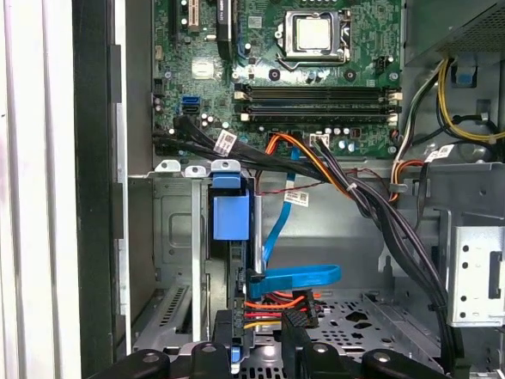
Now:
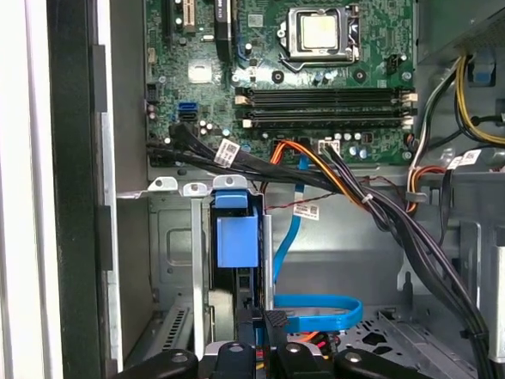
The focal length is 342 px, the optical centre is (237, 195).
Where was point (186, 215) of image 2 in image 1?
[187, 201]
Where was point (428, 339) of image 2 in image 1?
[406, 318]
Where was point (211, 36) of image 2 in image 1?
[214, 36]
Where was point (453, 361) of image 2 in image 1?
[425, 335]
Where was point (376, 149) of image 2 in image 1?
[364, 144]
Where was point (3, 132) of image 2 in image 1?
[20, 121]
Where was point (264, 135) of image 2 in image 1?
[261, 128]
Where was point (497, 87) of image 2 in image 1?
[478, 88]
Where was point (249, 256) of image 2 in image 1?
[241, 231]
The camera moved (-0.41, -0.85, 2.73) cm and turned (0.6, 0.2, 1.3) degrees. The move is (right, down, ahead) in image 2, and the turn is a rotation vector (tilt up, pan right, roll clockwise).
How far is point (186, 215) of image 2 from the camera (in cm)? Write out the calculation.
Same point in image 1: (187, 201)
Lens distortion: small
Corrected for the turn = (187, 201) rotated by (-0.6, -0.2, -1.3) degrees = (186, 206)
Disparity in y = 206 - 215 = -9 px, too small to triangulate
Estimated depth ≈ 33.0 cm
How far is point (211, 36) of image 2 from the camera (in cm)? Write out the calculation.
Same point in image 1: (214, 36)
Lens distortion: small
Corrected for the turn = (214, 36) rotated by (-0.6, -0.2, -1.3) degrees = (209, 41)
Disparity in y = 41 - 36 = 5 px, too small to triangulate
Estimated depth ≈ 30.6 cm
